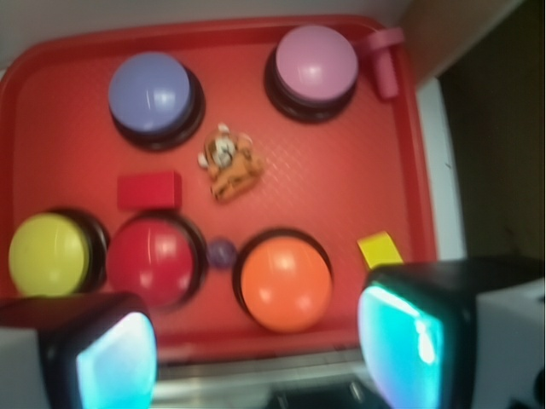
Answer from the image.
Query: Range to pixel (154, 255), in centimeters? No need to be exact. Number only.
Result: 22
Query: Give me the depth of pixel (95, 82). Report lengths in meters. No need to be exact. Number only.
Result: 0.26
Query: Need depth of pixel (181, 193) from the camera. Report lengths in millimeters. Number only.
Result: 248
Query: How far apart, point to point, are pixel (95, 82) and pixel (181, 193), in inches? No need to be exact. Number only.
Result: 6
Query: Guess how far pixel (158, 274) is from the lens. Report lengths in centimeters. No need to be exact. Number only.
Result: 21
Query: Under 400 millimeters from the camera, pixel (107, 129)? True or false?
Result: true
